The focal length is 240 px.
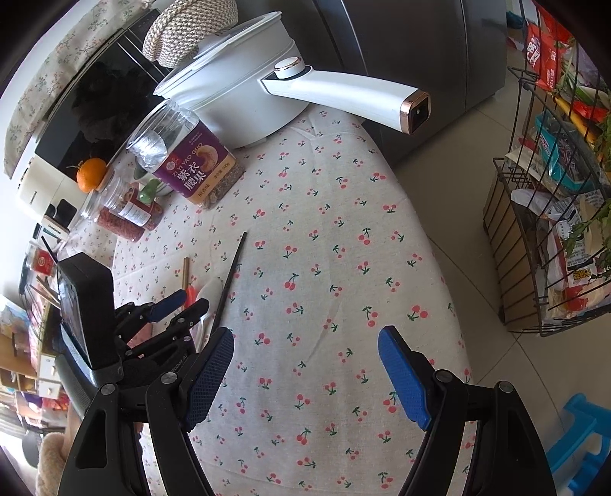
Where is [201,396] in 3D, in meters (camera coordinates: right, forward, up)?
(-0.040, 0.072, -0.048)

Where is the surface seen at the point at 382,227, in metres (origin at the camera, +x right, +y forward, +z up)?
(0.073, 0.220, 0.040)

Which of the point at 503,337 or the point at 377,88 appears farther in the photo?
the point at 503,337

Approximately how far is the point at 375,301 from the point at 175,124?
300 mm

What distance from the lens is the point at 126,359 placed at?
0.13 metres

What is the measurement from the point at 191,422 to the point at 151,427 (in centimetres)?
1.7

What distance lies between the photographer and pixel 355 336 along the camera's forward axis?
0.20m

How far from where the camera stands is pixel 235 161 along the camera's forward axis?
0.31m

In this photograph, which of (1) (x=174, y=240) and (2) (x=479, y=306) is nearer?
(1) (x=174, y=240)

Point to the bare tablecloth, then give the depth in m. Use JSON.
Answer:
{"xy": [325, 248], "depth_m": 0.237}

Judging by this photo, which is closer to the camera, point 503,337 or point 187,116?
point 187,116

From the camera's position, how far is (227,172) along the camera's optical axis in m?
0.31

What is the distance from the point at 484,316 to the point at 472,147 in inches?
19.65

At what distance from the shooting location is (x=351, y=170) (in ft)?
0.84

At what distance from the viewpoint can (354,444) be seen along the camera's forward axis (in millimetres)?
158

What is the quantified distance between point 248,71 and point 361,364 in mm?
354

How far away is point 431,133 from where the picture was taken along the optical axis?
1.733 feet

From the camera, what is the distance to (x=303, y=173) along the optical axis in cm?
28.3
